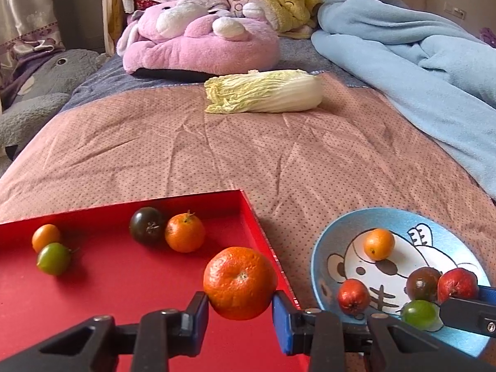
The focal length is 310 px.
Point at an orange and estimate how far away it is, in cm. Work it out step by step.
Location: (240, 281)
Endpoints: (223, 250), (258, 315)
Apparent size = sqrt((258 - 223)^2 + (315 - 250)^2) = 74 px
Physical size: about 3.9 cm
Distance = focal length * physical size / apparent size = 310 * 3.9 / 74 = 16.3 cm
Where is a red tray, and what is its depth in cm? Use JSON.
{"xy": [27, 321], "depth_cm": 22.0}
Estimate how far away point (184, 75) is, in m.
0.579
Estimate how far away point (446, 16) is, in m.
1.602
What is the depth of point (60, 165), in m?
0.381
